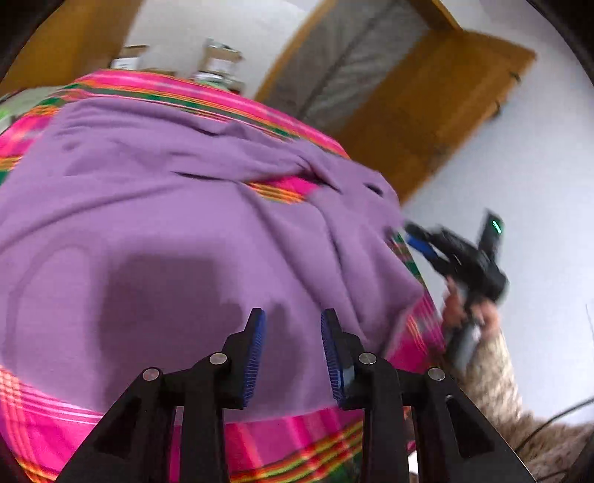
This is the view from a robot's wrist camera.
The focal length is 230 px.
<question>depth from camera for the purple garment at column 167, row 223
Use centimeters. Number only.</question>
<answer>16.8</answer>
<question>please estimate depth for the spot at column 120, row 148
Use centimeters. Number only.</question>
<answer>16.2</answer>
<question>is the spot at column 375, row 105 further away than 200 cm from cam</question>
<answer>no</answer>
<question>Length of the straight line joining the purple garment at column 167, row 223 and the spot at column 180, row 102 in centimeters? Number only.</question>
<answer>32.2</answer>
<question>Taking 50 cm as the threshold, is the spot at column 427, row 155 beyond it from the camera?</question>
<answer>yes</answer>
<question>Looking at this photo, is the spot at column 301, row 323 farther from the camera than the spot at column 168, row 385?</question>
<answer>yes</answer>
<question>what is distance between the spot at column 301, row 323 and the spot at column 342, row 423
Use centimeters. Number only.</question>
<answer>9.8</answer>
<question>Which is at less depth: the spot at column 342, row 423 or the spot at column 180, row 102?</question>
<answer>spot at column 342, row 423</answer>
